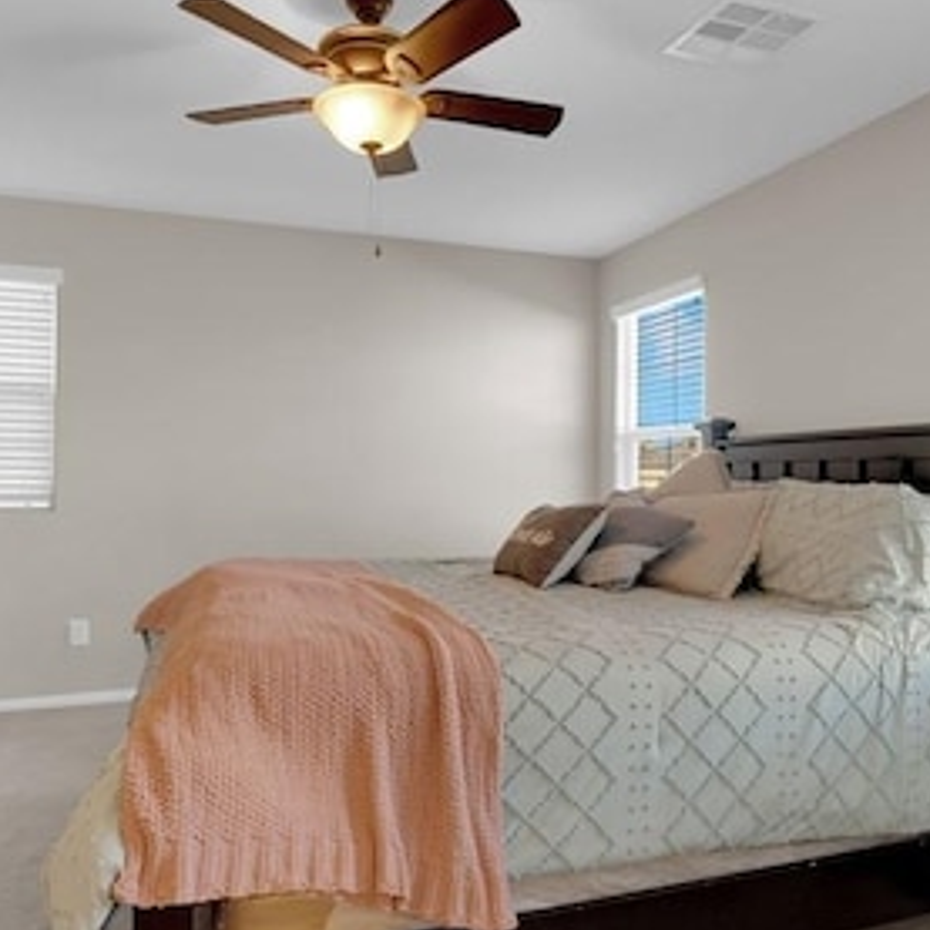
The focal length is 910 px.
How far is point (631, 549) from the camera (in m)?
2.87
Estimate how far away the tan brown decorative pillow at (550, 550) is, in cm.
292.4
